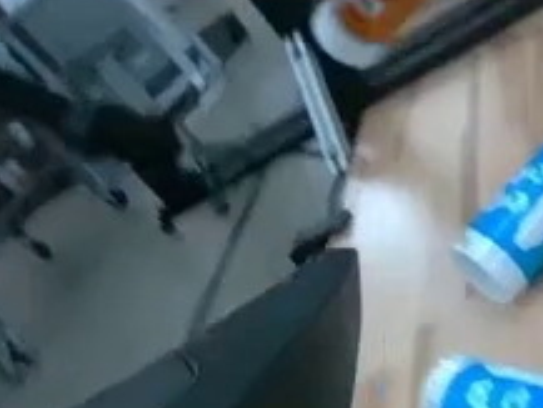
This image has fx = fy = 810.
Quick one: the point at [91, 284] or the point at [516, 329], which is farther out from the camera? The point at [91, 284] lies farther out.
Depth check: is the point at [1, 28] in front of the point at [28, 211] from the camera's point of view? Yes
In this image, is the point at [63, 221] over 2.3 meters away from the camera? Yes
